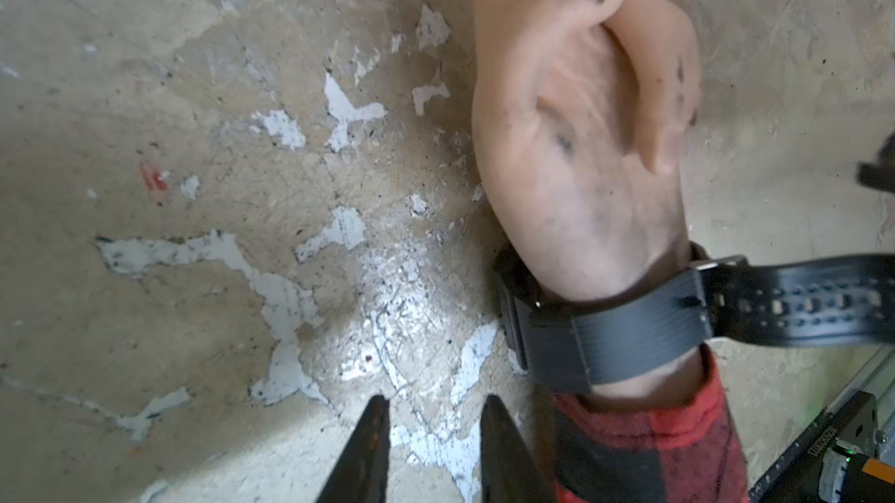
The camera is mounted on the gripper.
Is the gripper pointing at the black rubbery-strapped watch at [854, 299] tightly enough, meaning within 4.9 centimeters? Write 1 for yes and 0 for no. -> 0
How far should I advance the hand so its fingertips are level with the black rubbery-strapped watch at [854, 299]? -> 1.7 centimeters.
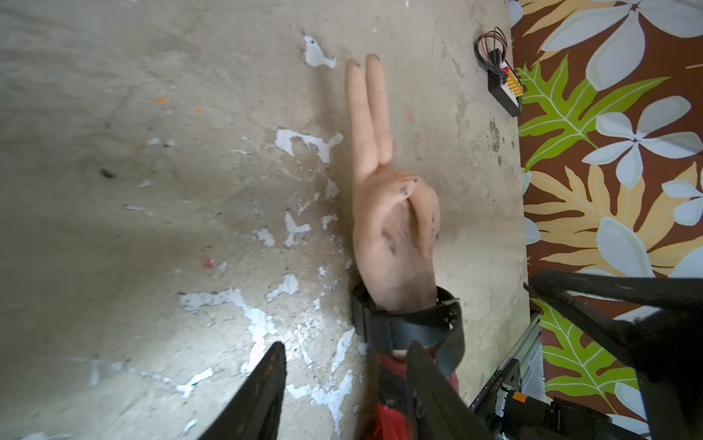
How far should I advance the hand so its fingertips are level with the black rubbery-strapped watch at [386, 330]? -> 5.0 centimeters.
